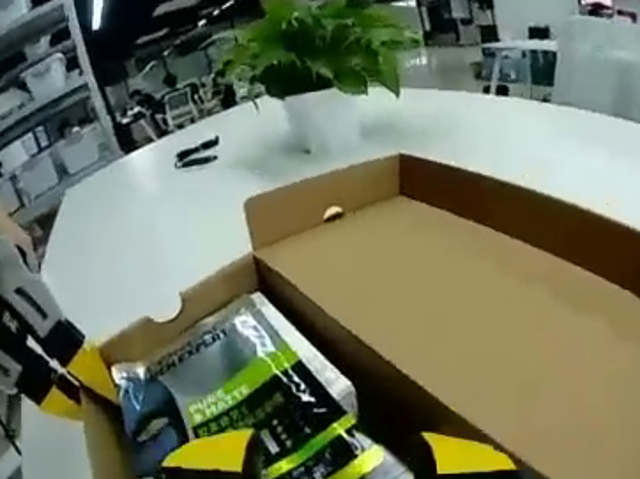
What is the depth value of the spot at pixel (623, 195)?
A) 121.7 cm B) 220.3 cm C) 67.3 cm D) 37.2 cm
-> D
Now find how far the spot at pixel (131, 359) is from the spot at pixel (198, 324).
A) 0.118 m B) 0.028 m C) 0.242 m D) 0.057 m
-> D
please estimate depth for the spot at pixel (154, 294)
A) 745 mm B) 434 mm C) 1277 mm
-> B
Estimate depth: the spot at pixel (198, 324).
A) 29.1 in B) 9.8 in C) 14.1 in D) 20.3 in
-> B
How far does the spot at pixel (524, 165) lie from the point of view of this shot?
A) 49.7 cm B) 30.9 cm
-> A
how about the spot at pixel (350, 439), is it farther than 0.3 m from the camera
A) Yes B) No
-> B
